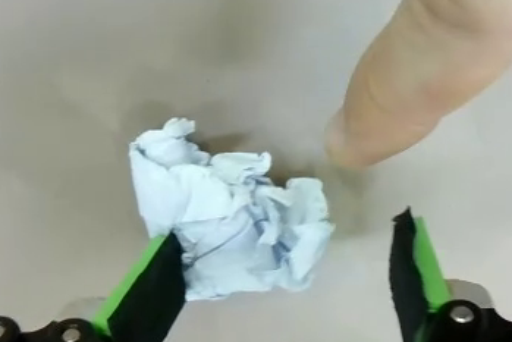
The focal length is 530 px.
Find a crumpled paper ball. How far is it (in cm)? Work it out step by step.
Position in the image: (226, 216)
Edge pixels: (141, 215), (325, 193)
Span in the image = sqrt((325 - 141)^2 + (215 - 193)^2) = 185 px
Real span: about 5.3 cm
Distance from the camera = focal length * real span / span in the image = 530 * 5.3 / 185 = 15.2 cm
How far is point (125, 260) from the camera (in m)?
0.16
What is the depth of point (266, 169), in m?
0.15
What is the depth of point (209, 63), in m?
0.15
